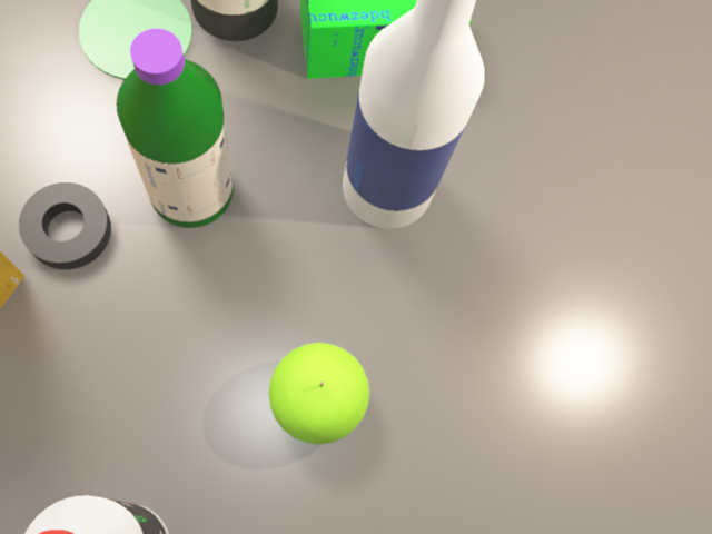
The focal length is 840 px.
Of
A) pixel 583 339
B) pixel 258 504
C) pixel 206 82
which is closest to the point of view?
pixel 206 82

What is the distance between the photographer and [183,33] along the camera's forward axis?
0.723m

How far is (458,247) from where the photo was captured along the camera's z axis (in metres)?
0.691

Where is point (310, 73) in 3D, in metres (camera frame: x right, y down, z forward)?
(-0.039, -0.165, 0.717)

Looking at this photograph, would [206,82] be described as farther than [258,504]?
No

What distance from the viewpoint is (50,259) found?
0.638 metres

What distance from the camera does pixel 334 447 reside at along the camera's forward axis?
633 millimetres

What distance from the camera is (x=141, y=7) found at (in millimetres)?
727

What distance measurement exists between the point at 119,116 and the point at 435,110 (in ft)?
0.667

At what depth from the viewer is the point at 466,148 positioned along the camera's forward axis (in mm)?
719

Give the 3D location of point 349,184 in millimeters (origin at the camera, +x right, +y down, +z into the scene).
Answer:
(-5, -65, 659)

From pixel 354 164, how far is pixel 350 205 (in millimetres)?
69

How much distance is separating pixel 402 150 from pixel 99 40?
1.049 feet

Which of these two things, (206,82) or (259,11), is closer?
(206,82)

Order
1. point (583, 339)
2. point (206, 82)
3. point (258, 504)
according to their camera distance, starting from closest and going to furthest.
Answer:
point (206, 82) < point (258, 504) < point (583, 339)

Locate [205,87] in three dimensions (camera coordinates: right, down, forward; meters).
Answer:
(-0.096, -0.114, 0.533)

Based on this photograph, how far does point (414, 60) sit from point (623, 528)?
390 mm

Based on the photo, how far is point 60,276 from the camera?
654 mm

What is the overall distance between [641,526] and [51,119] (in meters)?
0.570

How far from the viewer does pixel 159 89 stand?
50.5cm

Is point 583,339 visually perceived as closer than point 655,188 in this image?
Yes

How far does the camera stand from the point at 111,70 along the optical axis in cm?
70.7

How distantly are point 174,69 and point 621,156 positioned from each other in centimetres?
41.5
